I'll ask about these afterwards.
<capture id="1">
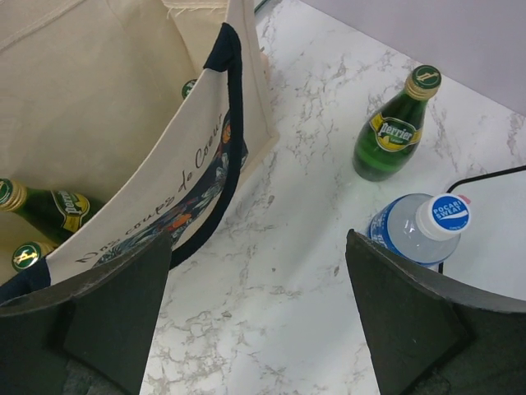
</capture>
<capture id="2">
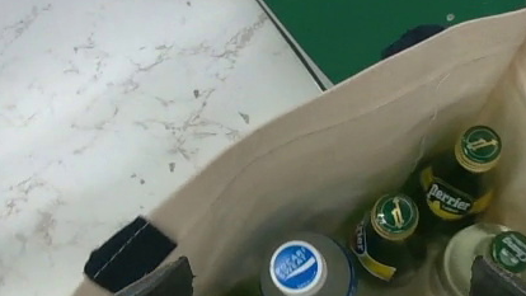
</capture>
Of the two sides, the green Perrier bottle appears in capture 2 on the right.
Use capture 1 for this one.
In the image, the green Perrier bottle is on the left.
